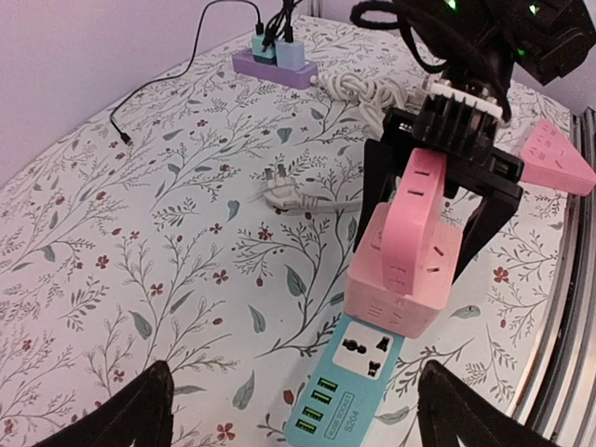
<question>Need to know how much deeper pixel (x=392, y=83) is than the white plug at (x=280, y=196).</question>
<answer>approx. 95 mm</answer>
<question>Determine whether the pink triangular socket block at (x=556, y=158) is located at a distance greater than 700 mm from the camera.</question>
<answer>no</answer>
<question>what's the real distance the pink triangular socket block at (x=556, y=158) to the white plug at (x=280, y=196)</question>
<answer>approx. 355 mm</answer>
<question>Out of the pink cube adapter at (x=400, y=280) and pixel (x=54, y=171), which is closer in?</question>
<answer>the pink cube adapter at (x=400, y=280)</answer>
<question>What is the Euclidean distance between pixel (x=54, y=171) and the pink cube adapter at (x=400, y=280)?</question>
<answer>approx. 499 mm</answer>
<question>Which sits closer to the camera, pixel (x=242, y=420) or pixel (x=164, y=280), in this frame?</question>
<answer>pixel (x=242, y=420)</answer>
<question>Pixel (x=524, y=238) — depth?</question>
<answer>approx. 276 mm</answer>
<question>How far away does pixel (x=212, y=69) sit from the point where this was shot?</question>
<answer>approx. 538 mm</answer>
